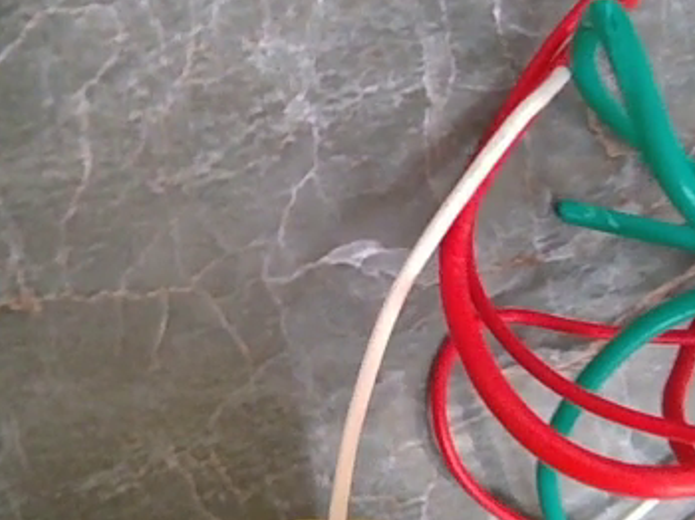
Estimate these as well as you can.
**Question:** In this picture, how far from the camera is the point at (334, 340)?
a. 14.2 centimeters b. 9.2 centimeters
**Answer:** b.

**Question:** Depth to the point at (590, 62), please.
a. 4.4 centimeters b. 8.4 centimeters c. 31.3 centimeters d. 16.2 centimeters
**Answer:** b.

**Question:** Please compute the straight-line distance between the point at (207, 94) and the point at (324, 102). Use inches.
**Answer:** 0.5 inches

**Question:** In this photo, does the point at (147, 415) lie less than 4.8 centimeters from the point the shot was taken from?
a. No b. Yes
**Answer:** a.

